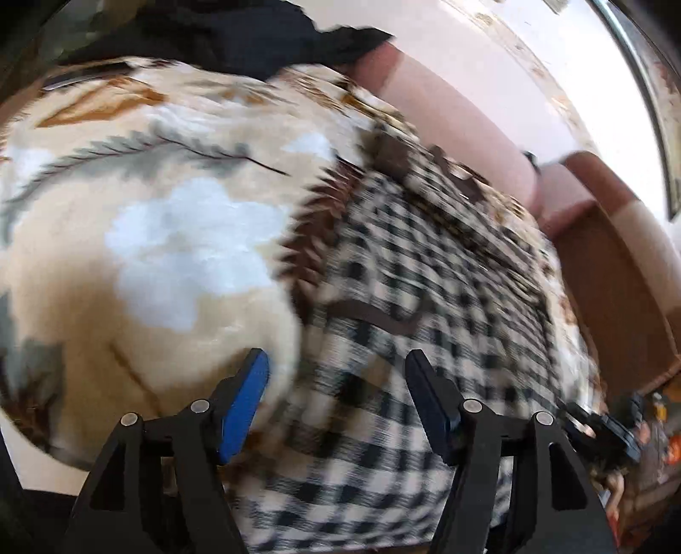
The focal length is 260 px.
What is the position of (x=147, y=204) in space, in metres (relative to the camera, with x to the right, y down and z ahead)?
(-0.108, -0.046, 0.113)

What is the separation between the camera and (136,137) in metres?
0.13

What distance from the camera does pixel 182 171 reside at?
0.13 m

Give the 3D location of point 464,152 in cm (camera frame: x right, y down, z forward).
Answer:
(35.6, -38.1, 61.9)

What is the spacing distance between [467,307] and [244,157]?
0.23m

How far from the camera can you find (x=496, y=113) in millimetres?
711

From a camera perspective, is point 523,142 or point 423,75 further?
point 523,142

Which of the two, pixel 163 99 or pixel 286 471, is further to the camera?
pixel 163 99

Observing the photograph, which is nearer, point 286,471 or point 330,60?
point 286,471

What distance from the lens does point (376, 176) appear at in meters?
0.26

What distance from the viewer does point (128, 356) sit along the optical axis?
3.16 inches

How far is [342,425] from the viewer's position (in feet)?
0.35

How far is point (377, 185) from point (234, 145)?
0.453ft

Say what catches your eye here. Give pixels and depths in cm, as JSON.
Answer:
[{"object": "floral blanket", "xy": [149, 213], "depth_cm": 11.2}, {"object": "checked garment", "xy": [426, 298], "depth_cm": 19.2}]

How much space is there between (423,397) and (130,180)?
19.3 cm

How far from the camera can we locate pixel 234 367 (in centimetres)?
10.4

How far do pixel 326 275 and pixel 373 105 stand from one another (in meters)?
0.54

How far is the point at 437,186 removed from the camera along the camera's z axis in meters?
0.29
